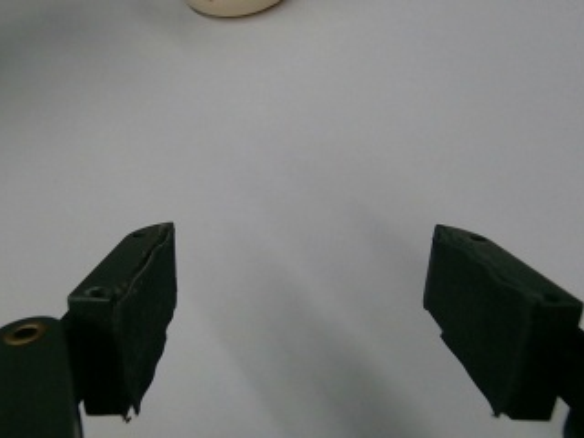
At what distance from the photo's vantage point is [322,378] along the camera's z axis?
0.17m

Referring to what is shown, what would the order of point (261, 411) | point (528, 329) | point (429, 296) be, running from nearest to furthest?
point (528, 329), point (429, 296), point (261, 411)

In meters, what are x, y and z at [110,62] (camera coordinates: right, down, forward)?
(-0.141, -0.121, 0.297)

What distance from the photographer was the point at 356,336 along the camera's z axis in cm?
17.5

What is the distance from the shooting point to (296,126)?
24.4 centimetres

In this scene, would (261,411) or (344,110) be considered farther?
(344,110)

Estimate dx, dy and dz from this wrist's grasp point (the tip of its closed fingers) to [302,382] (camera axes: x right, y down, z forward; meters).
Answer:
(0.004, 0.062, 0.054)

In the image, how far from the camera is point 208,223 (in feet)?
0.70

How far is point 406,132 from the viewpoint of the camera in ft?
0.77

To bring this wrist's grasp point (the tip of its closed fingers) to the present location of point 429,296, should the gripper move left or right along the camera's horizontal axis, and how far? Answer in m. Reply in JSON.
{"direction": "right", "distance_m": 0.035}

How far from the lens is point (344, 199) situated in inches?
8.38

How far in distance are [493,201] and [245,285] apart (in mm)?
130

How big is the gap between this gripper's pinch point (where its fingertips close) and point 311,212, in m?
0.10

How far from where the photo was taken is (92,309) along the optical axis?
0.07m

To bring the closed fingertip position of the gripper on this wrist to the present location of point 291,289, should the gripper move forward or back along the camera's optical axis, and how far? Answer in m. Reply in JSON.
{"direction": "forward", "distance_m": 0.076}

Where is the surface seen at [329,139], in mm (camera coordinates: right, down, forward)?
(22, -47, 236)

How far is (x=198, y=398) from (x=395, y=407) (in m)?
0.08

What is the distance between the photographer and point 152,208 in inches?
8.67

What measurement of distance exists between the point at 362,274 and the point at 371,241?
1.8cm

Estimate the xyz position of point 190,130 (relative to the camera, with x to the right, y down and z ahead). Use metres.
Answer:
(-0.065, -0.057, 0.251)

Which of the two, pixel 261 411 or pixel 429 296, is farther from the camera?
pixel 261 411

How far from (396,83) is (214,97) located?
11.9 centimetres

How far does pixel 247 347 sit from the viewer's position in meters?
0.18

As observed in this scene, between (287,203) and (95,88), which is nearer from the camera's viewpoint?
(287,203)

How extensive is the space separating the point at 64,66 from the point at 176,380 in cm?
26.6

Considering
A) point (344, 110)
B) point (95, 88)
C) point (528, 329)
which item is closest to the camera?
point (528, 329)

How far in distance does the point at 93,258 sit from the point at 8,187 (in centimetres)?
9.1
